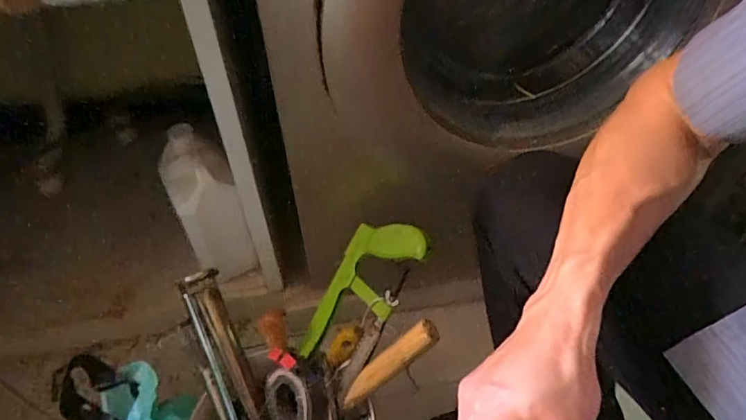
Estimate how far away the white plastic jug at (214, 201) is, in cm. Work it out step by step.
Endpoints: (177, 123), (234, 277)
Real size ≈ 25.5 cm
Apparent size = √((234 - 177)² + (277 - 123)²) = 164 px
Focal length ≈ 500 px
Distance from the camera = focal length · real size / apparent size = 500 · 25.5 / 164 = 77.7 cm
